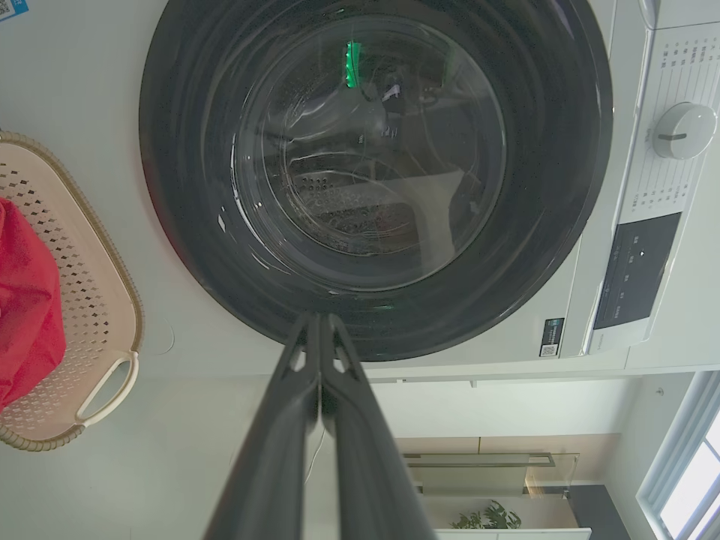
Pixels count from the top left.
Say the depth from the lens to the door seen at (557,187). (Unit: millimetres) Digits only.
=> 374
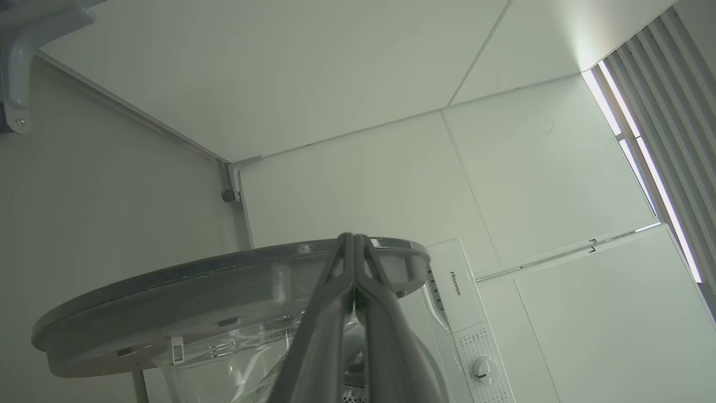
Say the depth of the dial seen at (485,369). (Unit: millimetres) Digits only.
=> 545
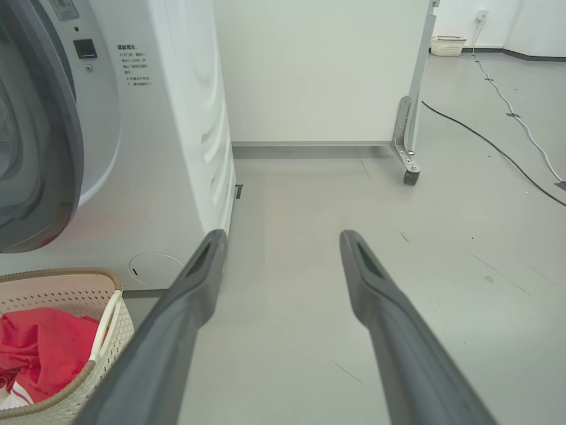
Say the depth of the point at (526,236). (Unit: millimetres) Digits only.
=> 754
